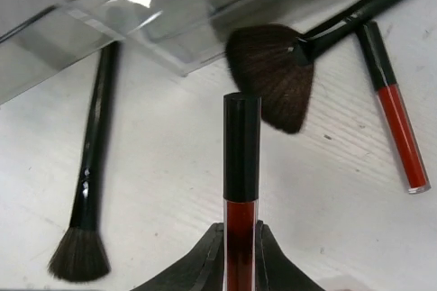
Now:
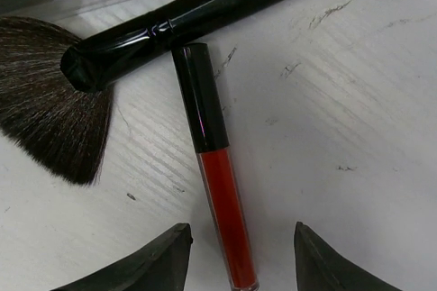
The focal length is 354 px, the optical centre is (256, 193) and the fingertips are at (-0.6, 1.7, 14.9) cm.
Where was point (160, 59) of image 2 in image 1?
[343, 41]
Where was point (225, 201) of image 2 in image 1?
[398, 120]
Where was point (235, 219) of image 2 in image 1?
[406, 135]
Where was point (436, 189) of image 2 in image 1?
out of view
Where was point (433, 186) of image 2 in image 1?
out of view
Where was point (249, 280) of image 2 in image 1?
[421, 181]
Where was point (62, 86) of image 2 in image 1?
[290, 63]
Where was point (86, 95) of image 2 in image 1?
[302, 68]
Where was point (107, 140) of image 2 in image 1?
[310, 100]
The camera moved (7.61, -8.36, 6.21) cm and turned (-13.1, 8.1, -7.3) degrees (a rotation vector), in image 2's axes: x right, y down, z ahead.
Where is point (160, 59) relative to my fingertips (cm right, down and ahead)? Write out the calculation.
In image 1: (343, 41)
Lens distortion: small
Without the rotation = (343, 41) rotated by (13.1, -8.1, 7.3) degrees = (325, -49)
Shift in x = 325 - 160 = 165 px
Pixels from centre = 325 - 256 = 69 px
Depth = (focal length * move right - pixels from centre * move ahead) / shift = (354 * 7.61 - 69 * 6.21) / 165 = (2693.94 - 428.49) / 165 = 2265.45 / 165 = 13.7 cm
Right of the camera = (x - centre x) * depth / focal length = (160 - 256) * 13.7 / 354 = -3.7 cm
Down from the camera = (y - centre y) * depth / focal length = (59 - 193) * 13.7 / 354 = -5.2 cm
Offset = (right, down, depth) - fingertips = (-3.7, -5.2, 13.7) - (-0.6, 1.7, 14.9) = (-3.1, -6.9, -1.2) cm
Would the fingertips close on that exact spot? no
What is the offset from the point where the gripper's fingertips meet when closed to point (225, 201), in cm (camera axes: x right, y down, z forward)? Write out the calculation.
In image 1: (398, 120)
Lens distortion: small
Without the rotation = (398, 120) rotated by (13.1, -8.1, 7.3) degrees = (364, 52)
Shift in y = 52 - 201 = -149 px
Pixels from centre = 52 - 193 = -141 px
Depth = (focal length * move down - pixels from centre * move ahead) / shift = (354 * (-8.36) - (-141) * 6.21) / (-149) = (-2959.44 - (-875.61)) / (-149) = -2083.83 / (-149) = 14.0 cm
Right of the camera = (x - centre x) * depth / focal length = (225 - 256) * 14.0 / 354 = -1.2 cm
Down from the camera = (y - centre y) * depth / focal length = (201 - 193) * 14.0 / 354 = 0.3 cm
Offset = (right, down, depth) - fingertips = (-1.2, 0.3, 14.0) - (-0.6, 1.7, 14.9) = (-0.6, -1.4, -0.9) cm
Would the fingertips close on that exact spot? maybe
